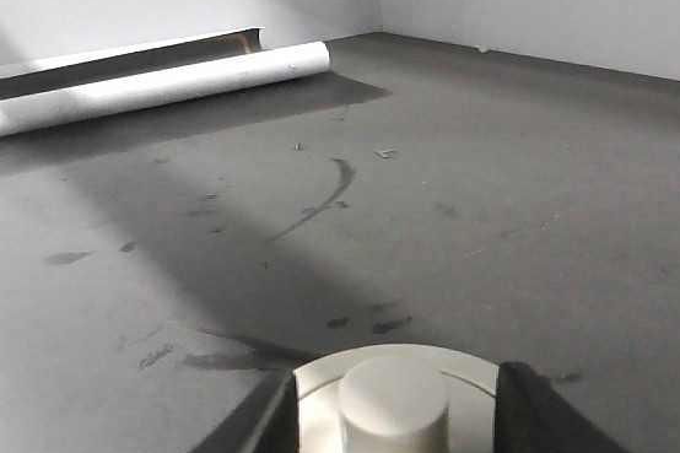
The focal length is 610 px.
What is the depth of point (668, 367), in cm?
27.6
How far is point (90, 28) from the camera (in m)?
0.781
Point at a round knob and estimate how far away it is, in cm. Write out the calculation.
Position in the image: (390, 395)
Edge pixels: (342, 430), (447, 428)
Apparent span = sqrt((447 - 342)^2 + (430 - 428)^2) = 105 px
Real span ≈ 2.0 cm
Depth = focal length * real span / apparent span = 610 * 2.0 / 105 = 11.6 cm
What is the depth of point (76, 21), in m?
0.768
